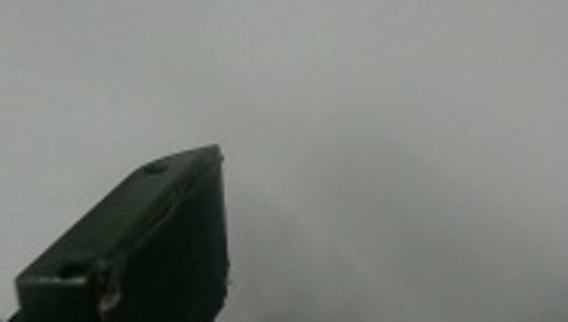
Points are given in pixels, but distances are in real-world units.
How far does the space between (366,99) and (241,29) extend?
0.037 metres

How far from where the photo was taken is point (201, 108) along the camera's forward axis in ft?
0.495

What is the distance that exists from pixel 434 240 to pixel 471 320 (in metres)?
0.017

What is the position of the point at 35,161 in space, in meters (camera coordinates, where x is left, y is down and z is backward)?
(0.049, 0.000, -0.146)

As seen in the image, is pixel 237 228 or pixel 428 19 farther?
pixel 428 19

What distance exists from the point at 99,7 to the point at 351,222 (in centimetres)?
8.5

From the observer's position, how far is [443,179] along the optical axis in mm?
136

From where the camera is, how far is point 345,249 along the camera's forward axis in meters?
0.129

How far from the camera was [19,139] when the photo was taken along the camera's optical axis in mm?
149

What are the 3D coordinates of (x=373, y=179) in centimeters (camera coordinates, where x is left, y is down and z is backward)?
(-1.9, 0.4, -13.8)

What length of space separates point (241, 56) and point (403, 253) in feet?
0.203

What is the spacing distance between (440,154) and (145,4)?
8.2cm

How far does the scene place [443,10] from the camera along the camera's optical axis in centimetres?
16.4

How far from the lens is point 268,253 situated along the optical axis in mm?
130

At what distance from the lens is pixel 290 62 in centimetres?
15.7

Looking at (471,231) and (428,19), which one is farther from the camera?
(428,19)

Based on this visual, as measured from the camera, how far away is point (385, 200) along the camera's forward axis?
0.134 m

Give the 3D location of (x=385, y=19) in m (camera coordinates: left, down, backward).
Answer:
(-0.025, -0.035, -0.164)

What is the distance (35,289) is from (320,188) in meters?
0.076

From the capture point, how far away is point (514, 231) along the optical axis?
128 mm
